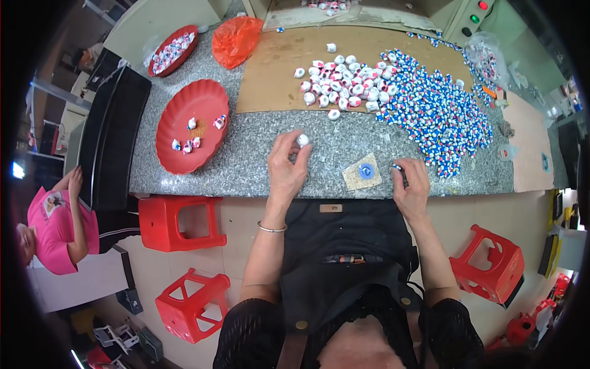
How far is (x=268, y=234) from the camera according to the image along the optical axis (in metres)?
0.344

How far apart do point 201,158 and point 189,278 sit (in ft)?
3.671

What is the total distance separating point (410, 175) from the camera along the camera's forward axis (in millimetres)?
301

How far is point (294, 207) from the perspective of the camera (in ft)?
1.628

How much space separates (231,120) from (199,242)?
0.841 meters

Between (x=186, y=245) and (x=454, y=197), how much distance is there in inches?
63.62

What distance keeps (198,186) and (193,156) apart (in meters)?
0.079

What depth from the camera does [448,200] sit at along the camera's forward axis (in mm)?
941

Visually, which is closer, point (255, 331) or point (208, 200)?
point (255, 331)

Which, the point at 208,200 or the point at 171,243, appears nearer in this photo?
the point at 171,243

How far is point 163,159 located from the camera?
0.385 meters

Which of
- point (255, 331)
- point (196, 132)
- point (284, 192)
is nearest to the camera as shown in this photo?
point (255, 331)

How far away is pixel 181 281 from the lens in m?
1.053

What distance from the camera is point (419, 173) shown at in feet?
0.976

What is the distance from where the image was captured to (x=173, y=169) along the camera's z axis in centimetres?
38.3

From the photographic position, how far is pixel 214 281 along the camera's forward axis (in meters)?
1.061

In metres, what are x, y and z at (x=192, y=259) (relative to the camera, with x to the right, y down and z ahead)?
(-0.853, 0.587, 1.188)

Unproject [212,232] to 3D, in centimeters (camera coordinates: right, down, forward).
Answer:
(-55.8, 30.5, 103.9)

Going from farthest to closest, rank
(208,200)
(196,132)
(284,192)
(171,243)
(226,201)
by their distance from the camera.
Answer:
(226,201) > (208,200) > (171,243) > (196,132) > (284,192)

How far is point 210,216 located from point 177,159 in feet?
2.401

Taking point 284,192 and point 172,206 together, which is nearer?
point 284,192

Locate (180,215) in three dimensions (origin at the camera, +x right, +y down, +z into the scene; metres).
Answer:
(-0.871, 0.230, 1.122)

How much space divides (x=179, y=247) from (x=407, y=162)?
1.032 meters
